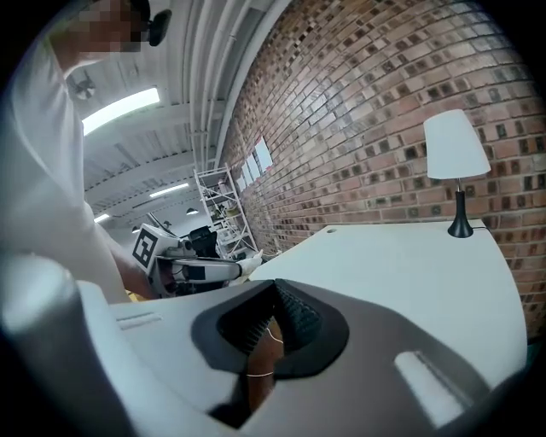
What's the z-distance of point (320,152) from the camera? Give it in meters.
0.692 m
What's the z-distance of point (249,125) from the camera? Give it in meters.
1.221 m
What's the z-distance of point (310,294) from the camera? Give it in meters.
0.078 m
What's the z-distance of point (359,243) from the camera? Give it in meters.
0.460 m
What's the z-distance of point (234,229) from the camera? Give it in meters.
2.483 m
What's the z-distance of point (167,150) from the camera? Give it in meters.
2.357 m
